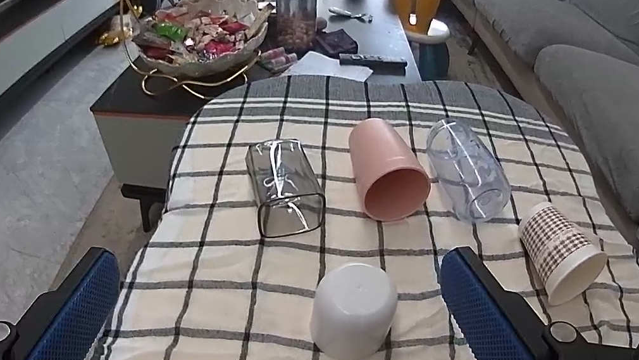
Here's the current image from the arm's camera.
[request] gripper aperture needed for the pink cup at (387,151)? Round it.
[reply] My estimate is 7 centimetres.
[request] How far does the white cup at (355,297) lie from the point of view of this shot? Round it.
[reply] It's about 27 centimetres away.
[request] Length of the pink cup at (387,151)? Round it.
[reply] About 12 centimetres.
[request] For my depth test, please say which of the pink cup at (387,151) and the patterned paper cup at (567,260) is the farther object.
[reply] Looks like the pink cup.
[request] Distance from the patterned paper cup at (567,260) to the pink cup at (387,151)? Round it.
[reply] I get 22 centimetres.
